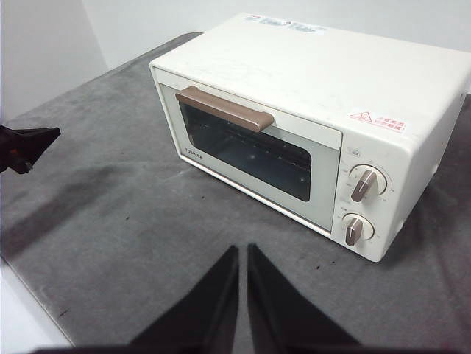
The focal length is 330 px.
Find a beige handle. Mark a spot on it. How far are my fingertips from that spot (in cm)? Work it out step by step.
Where the fingertips would meet: at (243, 255), depth ≈ 12.3 cm
Beige handle: at (224, 108), depth ≈ 38.2 cm
Ahead = object depth − fingertip depth = 38.2 − 12.3 = 25.9 cm
Right of the fingertips ≈ -2.0 cm
Down from the fingertips ≈ -10.7 cm
Straight-line distance = √(ahead² + right² + down²) = √(25.9² + (-2.0)² + (-10.7)²) = 28.1 cm
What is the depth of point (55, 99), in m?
0.834
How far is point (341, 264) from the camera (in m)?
0.433
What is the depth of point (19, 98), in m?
1.290
